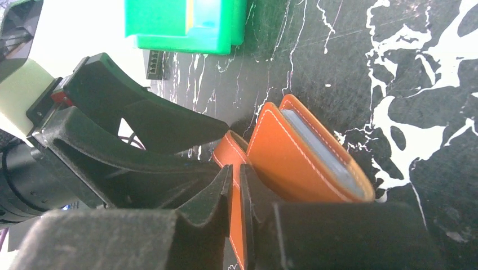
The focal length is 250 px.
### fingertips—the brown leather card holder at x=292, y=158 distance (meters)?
0.046 m

